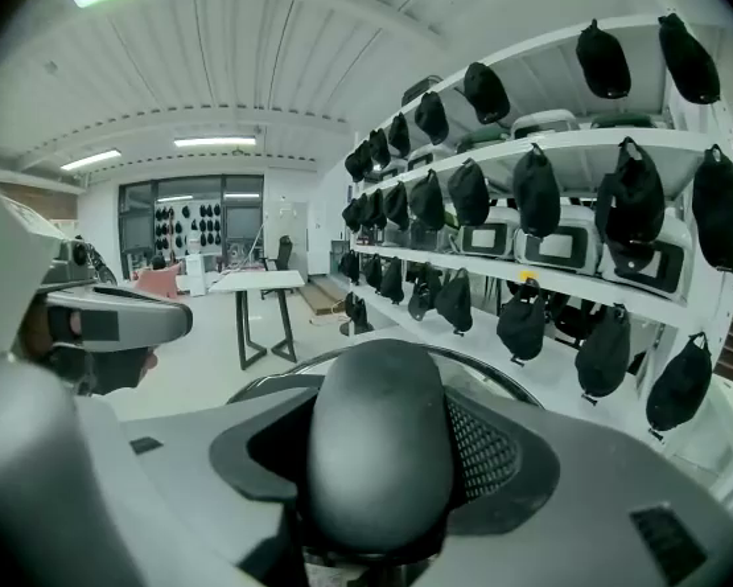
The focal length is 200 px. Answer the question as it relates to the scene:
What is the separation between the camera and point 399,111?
0.93 m

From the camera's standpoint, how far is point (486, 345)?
83.3 centimetres

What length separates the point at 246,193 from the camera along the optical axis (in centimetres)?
396.3

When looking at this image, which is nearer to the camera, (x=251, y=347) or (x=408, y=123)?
(x=408, y=123)

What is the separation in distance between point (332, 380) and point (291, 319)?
9.383 ft

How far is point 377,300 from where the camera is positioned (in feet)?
4.68

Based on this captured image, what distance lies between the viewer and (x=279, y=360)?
175.9 centimetres

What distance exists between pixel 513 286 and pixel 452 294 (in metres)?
2.06

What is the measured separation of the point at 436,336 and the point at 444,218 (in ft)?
1.83

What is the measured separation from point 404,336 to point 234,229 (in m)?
4.41

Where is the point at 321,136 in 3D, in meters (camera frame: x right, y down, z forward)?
(-0.823, -2.759, 2.977)

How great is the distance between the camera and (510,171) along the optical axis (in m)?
0.64

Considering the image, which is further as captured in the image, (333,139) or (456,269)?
(333,139)

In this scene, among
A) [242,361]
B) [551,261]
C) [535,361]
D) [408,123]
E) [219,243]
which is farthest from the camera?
[219,243]

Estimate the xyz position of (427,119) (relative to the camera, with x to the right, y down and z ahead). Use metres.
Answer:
(0.257, -0.764, 0.689)

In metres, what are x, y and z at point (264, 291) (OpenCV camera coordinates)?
(-1.998, -0.038, 3.727)

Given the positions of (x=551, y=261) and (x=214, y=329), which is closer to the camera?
(x=551, y=261)

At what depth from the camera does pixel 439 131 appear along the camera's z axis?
71.8 cm

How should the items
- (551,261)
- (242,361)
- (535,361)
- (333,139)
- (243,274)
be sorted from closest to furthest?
(551,261)
(535,361)
(242,361)
(243,274)
(333,139)

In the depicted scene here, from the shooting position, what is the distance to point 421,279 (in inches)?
37.45

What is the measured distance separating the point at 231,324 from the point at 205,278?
220.3 cm

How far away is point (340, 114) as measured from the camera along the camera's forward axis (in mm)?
2322

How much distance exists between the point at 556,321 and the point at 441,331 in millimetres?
936
